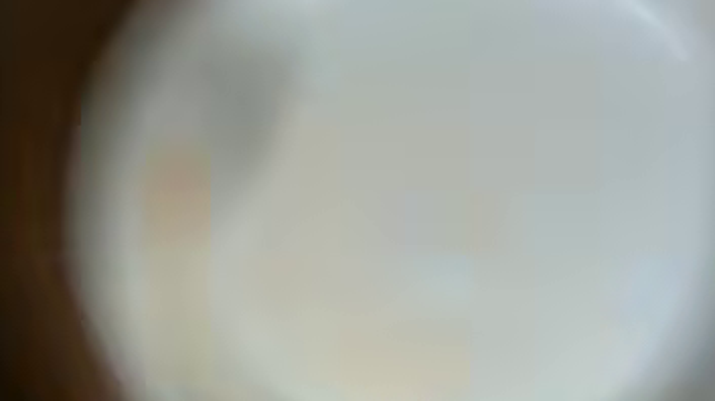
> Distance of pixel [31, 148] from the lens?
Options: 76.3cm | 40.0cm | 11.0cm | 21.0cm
21.0cm
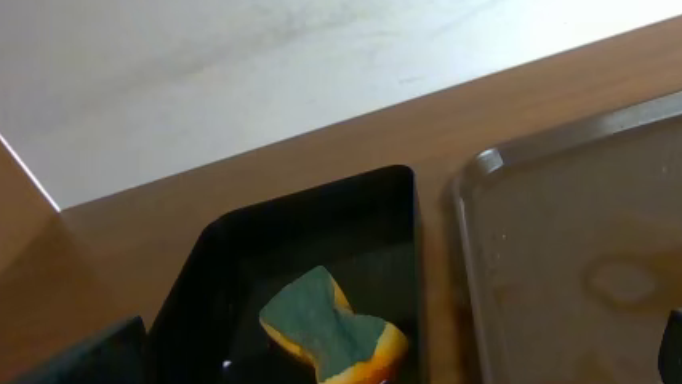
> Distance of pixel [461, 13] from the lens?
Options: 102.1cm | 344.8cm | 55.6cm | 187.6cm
55.6cm
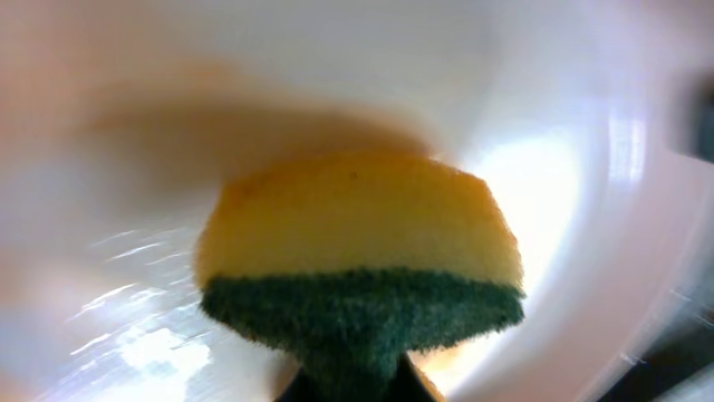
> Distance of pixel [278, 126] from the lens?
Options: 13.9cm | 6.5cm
6.5cm
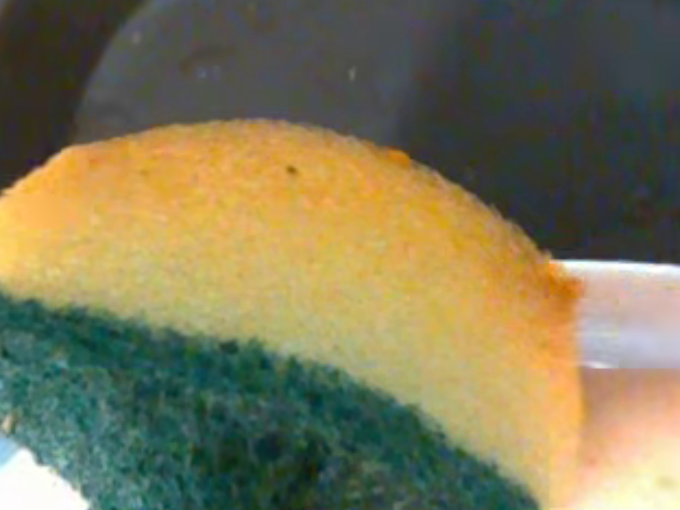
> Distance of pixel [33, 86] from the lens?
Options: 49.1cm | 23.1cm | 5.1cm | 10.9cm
10.9cm
